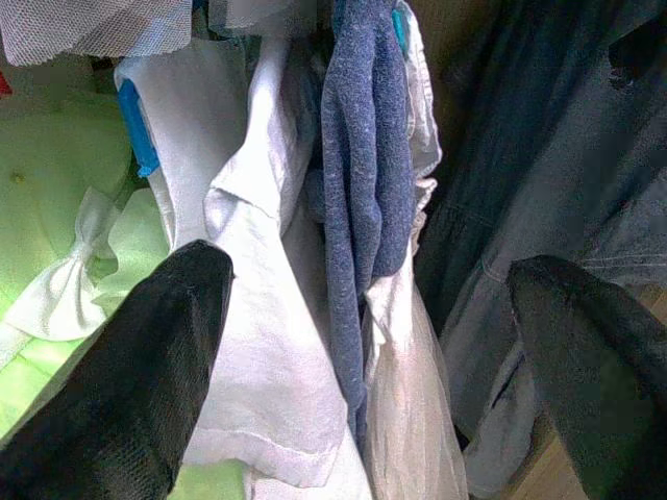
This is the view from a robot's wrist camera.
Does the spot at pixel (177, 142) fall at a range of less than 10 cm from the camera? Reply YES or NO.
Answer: NO.
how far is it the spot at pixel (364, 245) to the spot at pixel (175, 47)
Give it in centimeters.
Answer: 10.4
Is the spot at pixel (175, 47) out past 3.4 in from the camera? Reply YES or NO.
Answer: YES.
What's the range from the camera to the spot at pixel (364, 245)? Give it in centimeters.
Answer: 18.3
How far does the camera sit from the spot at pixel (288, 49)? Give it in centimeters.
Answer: 18.3
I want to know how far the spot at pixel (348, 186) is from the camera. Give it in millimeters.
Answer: 175
